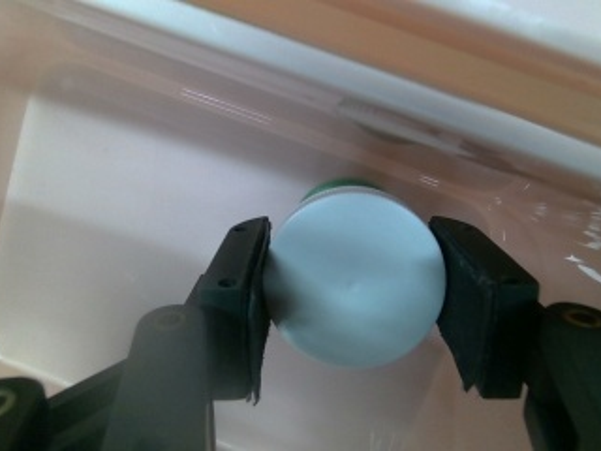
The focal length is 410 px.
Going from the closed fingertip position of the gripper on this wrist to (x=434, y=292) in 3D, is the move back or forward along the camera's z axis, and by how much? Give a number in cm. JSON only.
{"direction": "back", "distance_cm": 2.6}

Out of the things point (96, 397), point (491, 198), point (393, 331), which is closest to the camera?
point (96, 397)

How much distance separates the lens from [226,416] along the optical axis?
0.190 m

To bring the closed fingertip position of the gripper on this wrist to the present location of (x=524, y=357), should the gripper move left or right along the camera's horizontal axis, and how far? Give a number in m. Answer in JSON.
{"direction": "right", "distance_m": 0.028}

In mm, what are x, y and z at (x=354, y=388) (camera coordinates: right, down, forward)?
(24, 73, 182)

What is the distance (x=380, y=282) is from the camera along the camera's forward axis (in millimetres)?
86

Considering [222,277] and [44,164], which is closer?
[222,277]

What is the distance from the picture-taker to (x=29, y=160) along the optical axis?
0.594ft

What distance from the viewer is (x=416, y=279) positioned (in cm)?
8.6

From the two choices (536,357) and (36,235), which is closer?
(536,357)

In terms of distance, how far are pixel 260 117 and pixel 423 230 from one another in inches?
4.04

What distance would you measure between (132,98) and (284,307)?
0.128 m

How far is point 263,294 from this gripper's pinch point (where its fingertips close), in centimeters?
3.2

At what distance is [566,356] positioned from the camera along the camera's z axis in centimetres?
5.8

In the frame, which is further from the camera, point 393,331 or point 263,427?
point 263,427

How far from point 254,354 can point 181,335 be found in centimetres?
1.7

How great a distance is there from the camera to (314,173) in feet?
0.556

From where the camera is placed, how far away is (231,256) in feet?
0.279

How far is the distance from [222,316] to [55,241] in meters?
0.148

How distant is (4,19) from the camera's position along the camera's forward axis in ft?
0.529

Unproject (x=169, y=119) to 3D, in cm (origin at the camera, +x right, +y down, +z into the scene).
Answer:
(-5.4, -4.4, 17.2)

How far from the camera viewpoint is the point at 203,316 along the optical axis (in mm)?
70

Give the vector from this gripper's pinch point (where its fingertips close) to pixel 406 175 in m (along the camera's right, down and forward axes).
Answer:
(0.031, -0.027, 0.053)

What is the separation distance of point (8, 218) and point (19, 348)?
6.2cm

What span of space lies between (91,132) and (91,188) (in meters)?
0.024

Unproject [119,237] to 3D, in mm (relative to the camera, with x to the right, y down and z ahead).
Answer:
(-80, 5, 182)

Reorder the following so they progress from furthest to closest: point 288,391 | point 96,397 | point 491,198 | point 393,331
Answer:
point 288,391 > point 491,198 > point 393,331 > point 96,397
